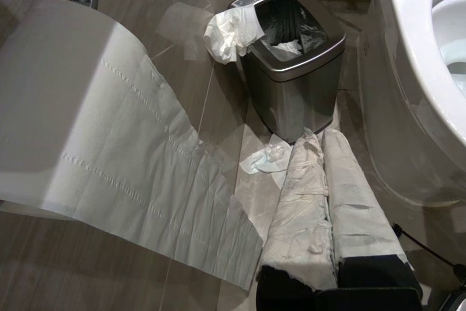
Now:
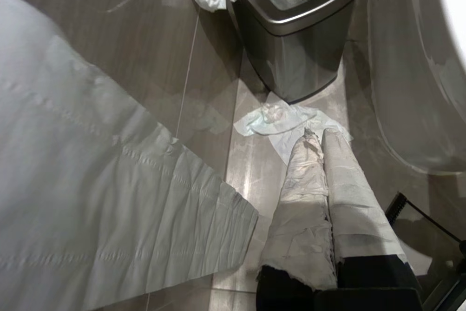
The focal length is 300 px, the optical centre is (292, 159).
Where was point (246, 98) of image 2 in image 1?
[251, 140]
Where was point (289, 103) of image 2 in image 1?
[290, 144]
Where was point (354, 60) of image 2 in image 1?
[347, 106]
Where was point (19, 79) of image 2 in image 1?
[128, 75]
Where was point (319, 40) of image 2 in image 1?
[315, 86]
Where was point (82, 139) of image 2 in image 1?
[150, 120]
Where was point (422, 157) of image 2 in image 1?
[413, 188]
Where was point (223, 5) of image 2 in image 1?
[234, 59]
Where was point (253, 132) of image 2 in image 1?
[257, 170]
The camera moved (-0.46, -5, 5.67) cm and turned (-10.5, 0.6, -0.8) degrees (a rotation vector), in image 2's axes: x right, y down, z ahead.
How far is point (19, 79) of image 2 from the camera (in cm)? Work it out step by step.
Match in image 1: (128, 75)
Lens distortion: too large to triangulate
Estimated depth ≈ 9.1 cm
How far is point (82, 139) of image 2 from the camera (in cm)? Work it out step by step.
Match in image 1: (150, 120)
Lens distortion: small
Corrected for the turn = (150, 120) rotated by (10.5, -0.6, 0.8) degrees = (141, 60)
Disparity in y = 60 − 139 = -79 px
Pixels from centre = 60 − 159 = -99 px
Depth = (focal length × move down − pixels from centre × move ahead) ÷ disparity = (300 × (-5) − (-99) × 5.67) ÷ (-79) = (-1500 − (-561.33)) ÷ (-79) = -938.67 ÷ (-79) = 11.9 cm
